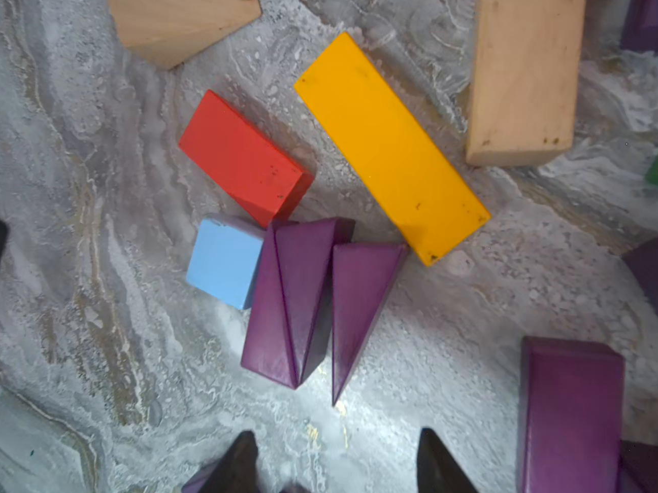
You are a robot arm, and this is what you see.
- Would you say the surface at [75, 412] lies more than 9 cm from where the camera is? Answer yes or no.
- Yes
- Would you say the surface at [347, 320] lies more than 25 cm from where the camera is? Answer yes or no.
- No
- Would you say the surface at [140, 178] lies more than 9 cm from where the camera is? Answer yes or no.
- Yes
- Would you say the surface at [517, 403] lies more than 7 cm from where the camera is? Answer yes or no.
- Yes
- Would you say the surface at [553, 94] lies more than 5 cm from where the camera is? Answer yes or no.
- Yes
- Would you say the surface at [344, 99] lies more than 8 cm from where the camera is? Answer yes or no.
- Yes
